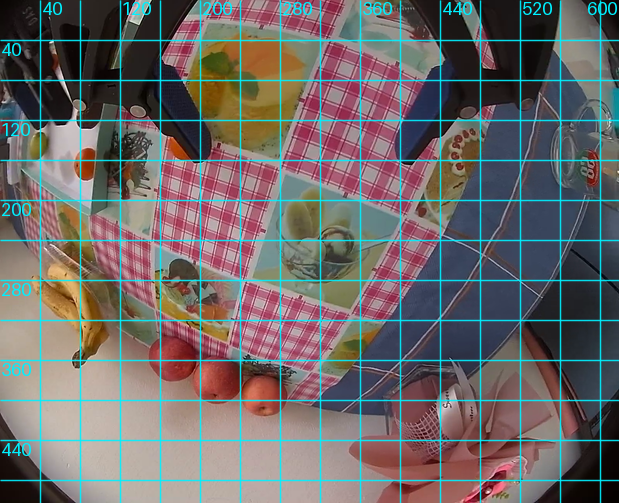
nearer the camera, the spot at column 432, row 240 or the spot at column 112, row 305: The spot at column 432, row 240
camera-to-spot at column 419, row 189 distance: 198mm
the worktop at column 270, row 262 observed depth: 237mm
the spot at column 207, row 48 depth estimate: 159mm
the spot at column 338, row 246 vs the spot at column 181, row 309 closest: The spot at column 338, row 246
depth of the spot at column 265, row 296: 252mm
